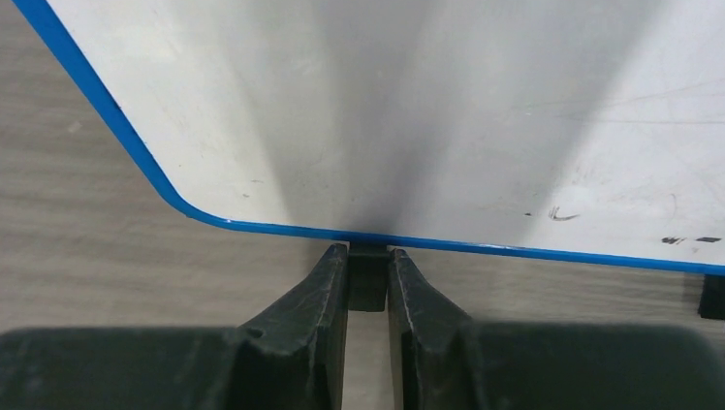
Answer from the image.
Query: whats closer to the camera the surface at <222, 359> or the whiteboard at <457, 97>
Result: the surface at <222, 359>
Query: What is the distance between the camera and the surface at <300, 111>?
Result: 9.9 centimetres
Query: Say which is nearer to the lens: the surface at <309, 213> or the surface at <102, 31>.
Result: the surface at <102, 31>
